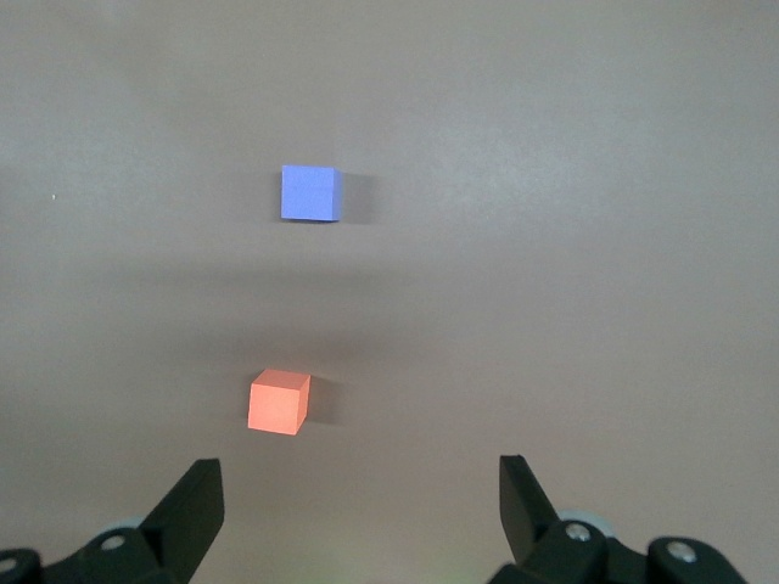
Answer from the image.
remaining TCP advance to the purple block at (307, 191) (centimetres) = 39.0
the orange block at (278, 402) lateral position vs fingertips (centimetres) = left by 12.7
the orange block at (278, 402) forward distance from tips along the gripper's axis (centimetres) = 40.8
L/R of the purple block at (307, 191) w.r.t. gripper = left
